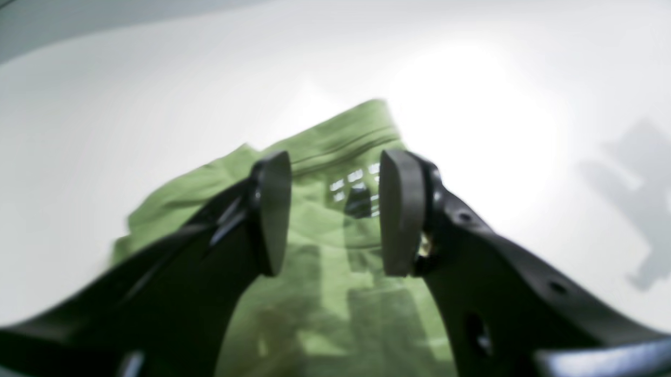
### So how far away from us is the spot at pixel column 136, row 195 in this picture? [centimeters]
Its depth is about 21.8cm.

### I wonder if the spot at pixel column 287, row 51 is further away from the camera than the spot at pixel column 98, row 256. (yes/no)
yes

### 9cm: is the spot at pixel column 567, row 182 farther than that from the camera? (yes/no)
yes

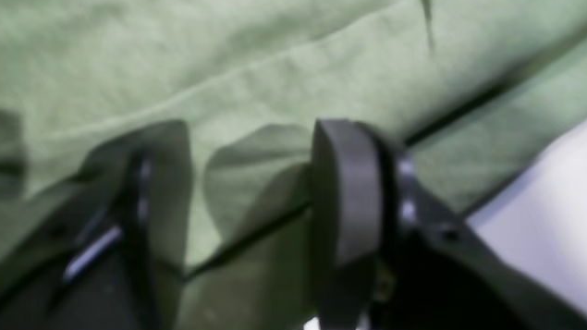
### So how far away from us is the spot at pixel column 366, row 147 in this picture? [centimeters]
Its depth is about 9.8cm.

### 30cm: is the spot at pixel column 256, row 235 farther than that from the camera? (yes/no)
no

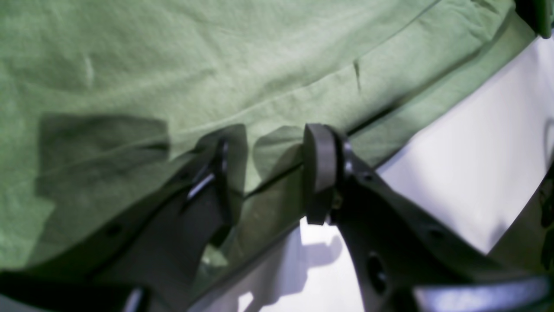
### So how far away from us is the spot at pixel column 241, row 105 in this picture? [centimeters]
Its depth is about 13.5cm.

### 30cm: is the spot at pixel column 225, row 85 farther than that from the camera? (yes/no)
no

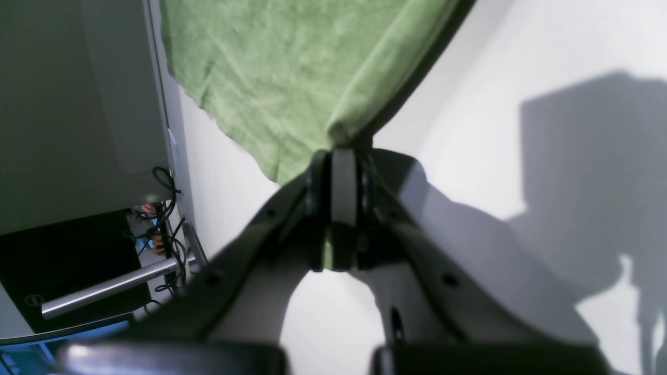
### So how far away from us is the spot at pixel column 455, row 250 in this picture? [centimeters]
Its depth is about 11.3cm.

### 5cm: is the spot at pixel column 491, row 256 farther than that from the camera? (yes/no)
yes

